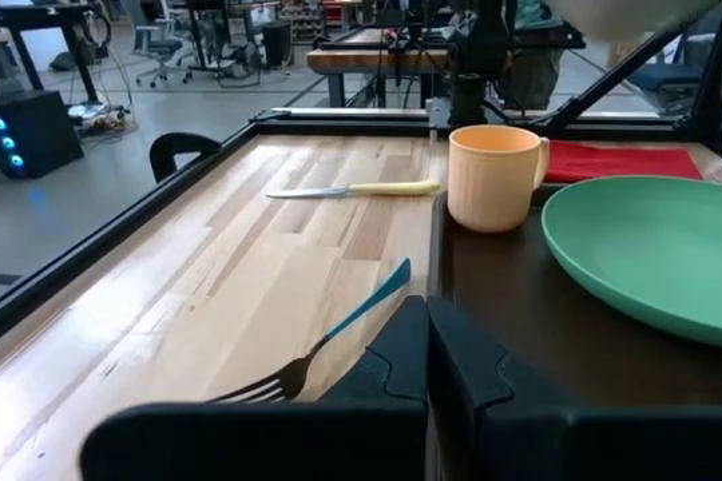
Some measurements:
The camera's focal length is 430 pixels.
Starting a slow upward pan at the bottom of the picture, which would a viewer see before the other: the knife near (421,187) or the fork near (278,386)?
A: the fork B: the knife
Answer:
A
If the picture were gradually cropped from its right side, which of the fork near (278,386) or the knife near (421,187) would survive longer?
A: the fork B: the knife
Answer:
A
Scanning this photo from top to bottom, which of the knife near (421,187) or the fork near (278,386) do you reach last?
A: the knife B: the fork
Answer:
B
Which direction, as seen by the camera, would carry the knife near (421,187) toward the fork near (278,386) rather than away from it: right or left?
A: right B: left
Answer:
B
If the two objects were actually the same size, which would look bigger in the image, the fork near (278,386) or the knife near (421,187)?
A: the knife B: the fork
Answer:
B
